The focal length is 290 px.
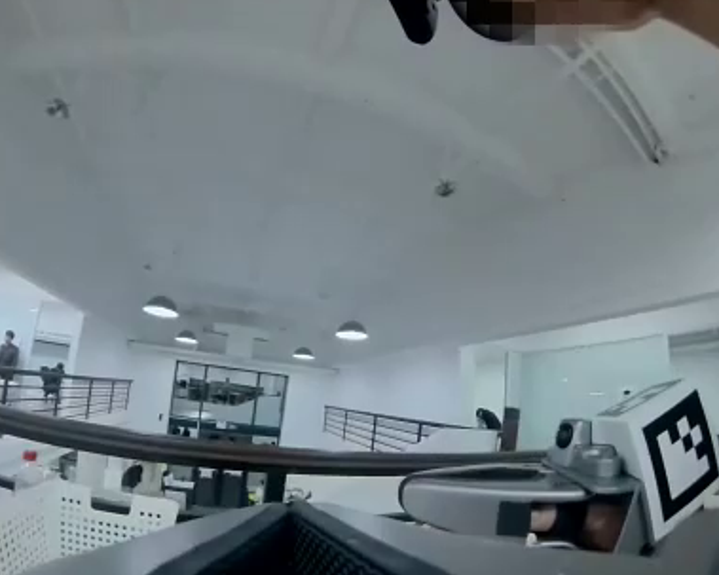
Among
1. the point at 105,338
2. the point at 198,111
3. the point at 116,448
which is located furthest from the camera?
the point at 105,338

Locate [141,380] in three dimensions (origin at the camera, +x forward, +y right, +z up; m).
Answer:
(5.458, -5.344, -2.124)

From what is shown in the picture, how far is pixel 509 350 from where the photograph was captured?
458.3 centimetres

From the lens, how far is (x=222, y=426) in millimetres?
6049

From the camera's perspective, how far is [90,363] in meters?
3.641

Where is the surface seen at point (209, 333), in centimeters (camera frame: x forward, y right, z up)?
(598.0, -344.7, -96.6)

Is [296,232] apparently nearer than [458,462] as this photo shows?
No

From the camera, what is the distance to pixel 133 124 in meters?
2.124

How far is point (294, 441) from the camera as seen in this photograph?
640.4 centimetres

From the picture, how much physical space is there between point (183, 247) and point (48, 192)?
2029 millimetres

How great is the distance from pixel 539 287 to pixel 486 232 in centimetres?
92.4

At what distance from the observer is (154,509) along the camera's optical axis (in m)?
0.292

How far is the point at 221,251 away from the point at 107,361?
3692 mm

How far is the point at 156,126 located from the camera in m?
2.215

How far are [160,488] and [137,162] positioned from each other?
7.372 m

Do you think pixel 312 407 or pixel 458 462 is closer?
pixel 458 462

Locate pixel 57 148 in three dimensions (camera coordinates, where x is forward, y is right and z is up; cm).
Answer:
(196.8, -298.0, 175.3)

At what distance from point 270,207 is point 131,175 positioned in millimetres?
1680

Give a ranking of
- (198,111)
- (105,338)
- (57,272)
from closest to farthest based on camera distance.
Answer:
(198,111) < (57,272) < (105,338)

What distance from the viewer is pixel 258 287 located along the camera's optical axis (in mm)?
4978

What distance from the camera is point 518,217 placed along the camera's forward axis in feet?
10.867

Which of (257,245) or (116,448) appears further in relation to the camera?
(257,245)

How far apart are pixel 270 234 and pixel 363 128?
188.6 cm
